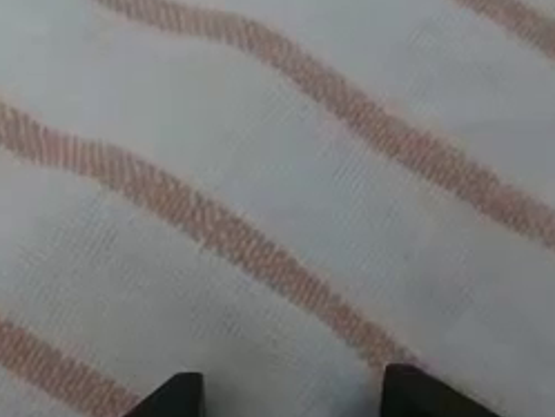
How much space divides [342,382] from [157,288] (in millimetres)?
32

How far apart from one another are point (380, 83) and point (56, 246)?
2.27 inches

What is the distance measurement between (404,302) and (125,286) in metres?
0.043

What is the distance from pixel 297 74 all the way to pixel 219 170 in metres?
0.021

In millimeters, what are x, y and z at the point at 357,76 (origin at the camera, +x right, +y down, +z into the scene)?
(13, -21, 120)

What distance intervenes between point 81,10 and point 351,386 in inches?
3.05

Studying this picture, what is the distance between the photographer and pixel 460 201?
11.6 centimetres

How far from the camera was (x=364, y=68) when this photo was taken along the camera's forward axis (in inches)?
4.76

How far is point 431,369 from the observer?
0.364 ft

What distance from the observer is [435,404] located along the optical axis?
9.0 cm

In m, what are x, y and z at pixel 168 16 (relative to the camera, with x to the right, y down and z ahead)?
(-0.019, -0.032, 0.125)

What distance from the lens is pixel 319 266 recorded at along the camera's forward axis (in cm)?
11.2

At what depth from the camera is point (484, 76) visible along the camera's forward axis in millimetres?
123

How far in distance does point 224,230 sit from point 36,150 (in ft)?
0.112

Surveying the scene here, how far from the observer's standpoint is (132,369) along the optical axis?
0.109 m

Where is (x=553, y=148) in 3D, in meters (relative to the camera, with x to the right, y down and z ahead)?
(0.044, -0.009, 0.120)

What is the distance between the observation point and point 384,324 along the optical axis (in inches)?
4.39

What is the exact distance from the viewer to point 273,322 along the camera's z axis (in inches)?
4.31
